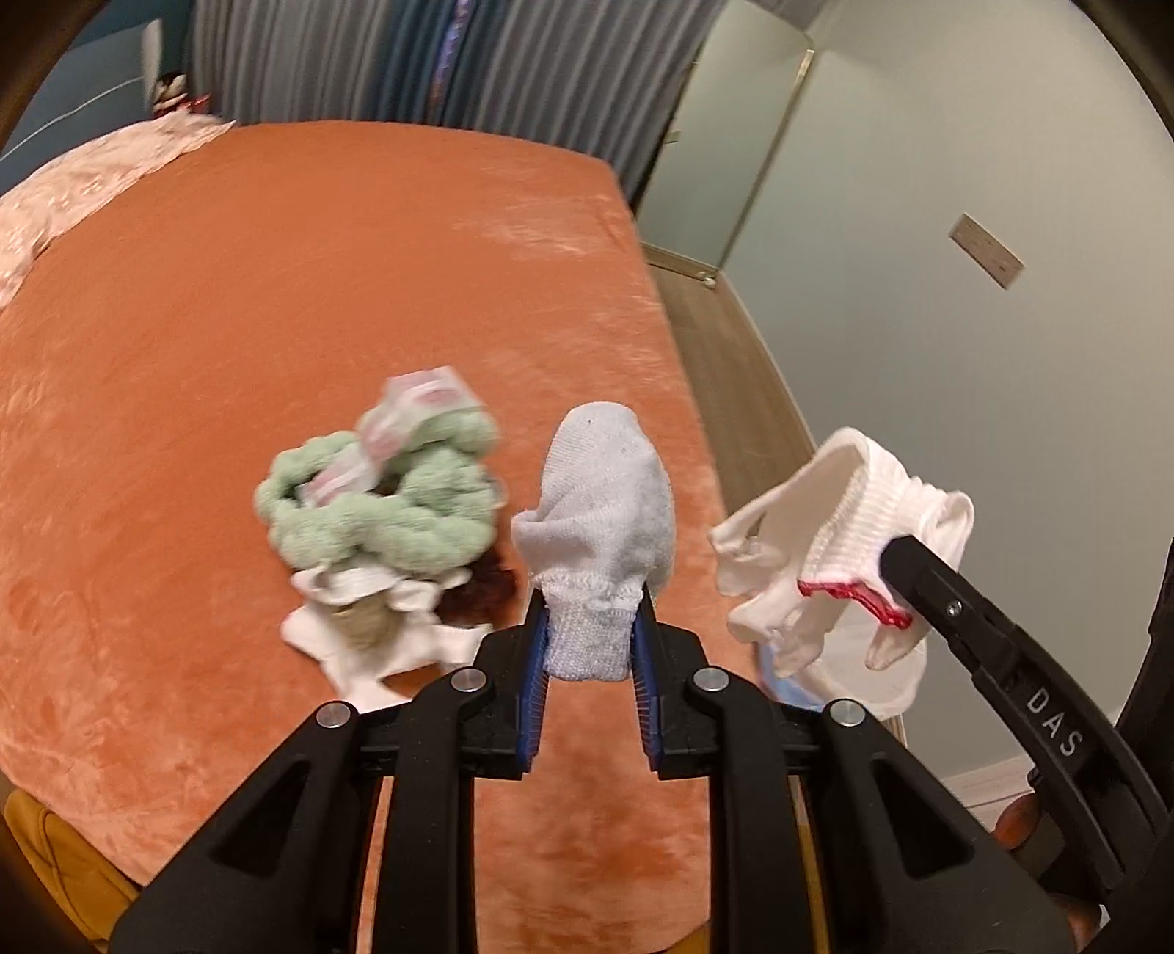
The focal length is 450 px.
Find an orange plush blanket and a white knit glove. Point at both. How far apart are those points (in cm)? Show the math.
Orange plush blanket: at (226, 316), depth ≈ 38.9 cm
White knit glove: at (596, 538), depth ≈ 9.6 cm
Gap in the image plane ≈ 48.7 cm
Depth gap = 38.9 − 9.6 = 29.3 cm
Distance = √(gap in the image plane² + depth gap²) = √(48.7² + 29.3²) = 56.8 cm
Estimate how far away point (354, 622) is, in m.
0.219
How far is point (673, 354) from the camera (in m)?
0.603
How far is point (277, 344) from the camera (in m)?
0.393
